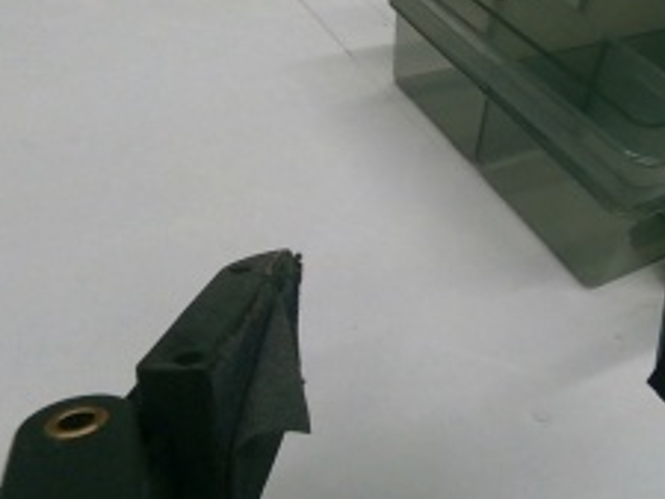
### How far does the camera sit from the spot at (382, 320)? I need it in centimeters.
28.5cm.

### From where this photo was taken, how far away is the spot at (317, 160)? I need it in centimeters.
36.7cm.

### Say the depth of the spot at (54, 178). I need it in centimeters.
34.0cm.

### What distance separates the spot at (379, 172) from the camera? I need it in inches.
14.3in.

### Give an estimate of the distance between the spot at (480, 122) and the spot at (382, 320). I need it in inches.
5.2in.

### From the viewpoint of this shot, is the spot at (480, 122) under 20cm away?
No.

